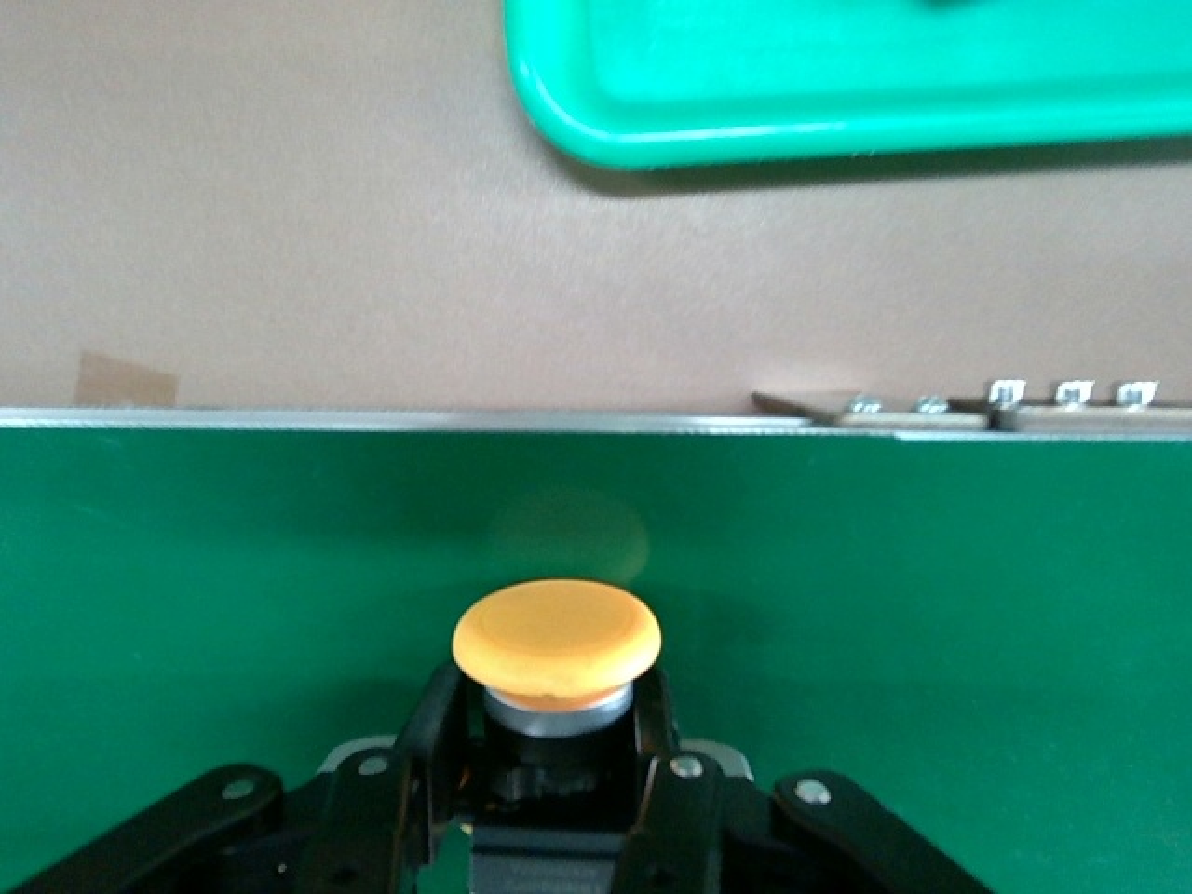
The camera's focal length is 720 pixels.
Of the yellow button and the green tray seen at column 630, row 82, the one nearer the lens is the yellow button.
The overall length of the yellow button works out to 1.6 in.
